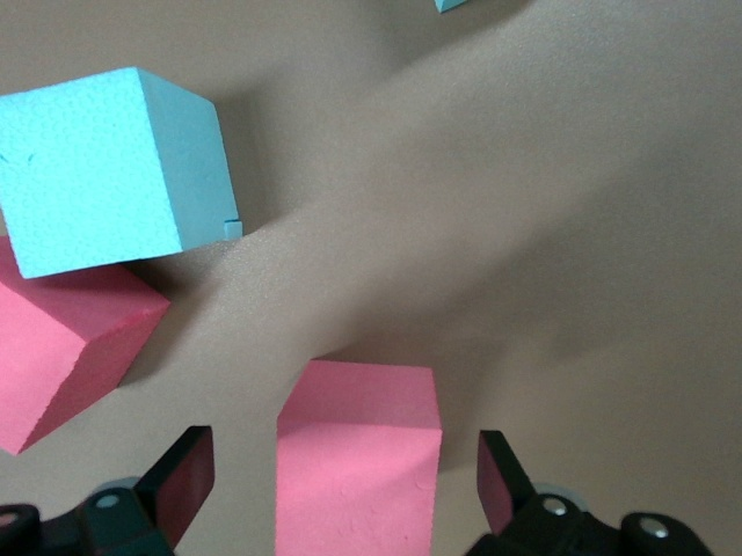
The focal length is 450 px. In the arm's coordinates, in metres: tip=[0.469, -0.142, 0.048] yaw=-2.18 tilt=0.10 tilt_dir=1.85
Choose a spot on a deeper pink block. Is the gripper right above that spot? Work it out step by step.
Deeper pink block: pixel (359, 425)
Spot straight below the gripper: (346, 452)
Error right in the picture ≈ 0.005 m
Error up in the picture ≈ 0.012 m
Picture right, in the arm's axes = (cos(yaw), sin(yaw)) = (cos(-2.18), sin(-2.18)) = (-0.572, -0.820)
Picture up, in the arm's axes = (-sin(yaw), cos(yaw)) = (0.820, -0.572)
Move = error right × picture right + error up × picture up = 0.005 × (-0.572, -0.820) + 0.012 × (0.820, -0.572) = (0.007, -0.011) m
New position = tip + move = (0.469, -0.142) + (0.007, -0.011) = (0.476, -0.153) m
Distance to move = √(0.007² + (-0.011)²) = 0.013 m
Lined up (within 0.02 m)? 0.013 < 0.02, so yes
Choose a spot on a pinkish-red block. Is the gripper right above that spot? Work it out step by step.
Pinkish-red block: pixel (75, 329)
Spot straight below the gripper: (346, 452)
Error right in the picture ≈ -0.098 m
Error up in the picture ≈ 0.046 m
Picture right, in the arm's axes = (cos(yaw), sin(yaw)) = (cos(-2.18), sin(-2.18)) = (-0.572, -0.820)
Picture up, in the arm's axes = (-sin(yaw), cos(yaw)) = (0.820, -0.572)
Move = error right × picture right + error up × picture up = -0.098 × (-0.572, -0.820) + 0.046 × (0.820, -0.572) = (0.094, 0.054) m
New position = tip + move = (0.469, -0.142) + (0.094, 0.054) = (0.563, -0.088) m
Distance to move = √(0.094² + 0.054²) = 0.108 m
Lined up (within 0.02 m)? 0.108 ≥ 0.02, so no
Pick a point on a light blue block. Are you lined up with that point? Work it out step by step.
Light blue block: pixel (114, 174)
Spot straight below the gripper: (346, 452)
Error right in the picture ≈ -0.073 m
Error up in the picture ≈ 0.101 m
Picture right, in the arm's axes = (cos(yaw), sin(yaw)) = (cos(-2.18), sin(-2.18)) = (-0.572, -0.820)
Picture up, in the arm's axes = (-sin(yaw), cos(yaw)) = (0.820, -0.572)
Move = error right × picture right + error up × picture up = -0.073 × (-0.572, -0.820) + 0.101 × (0.820, -0.572) = (0.125, 0.002) m
New position = tip + move = (0.469, -0.142) + (0.125, 0.002) = (0.594, -0.140) m
Distance to move = √(0.125² + 0.002²) = 0.125 m
Lined up (within 0.02 m)? 0.125 ≥ 0.02, so no
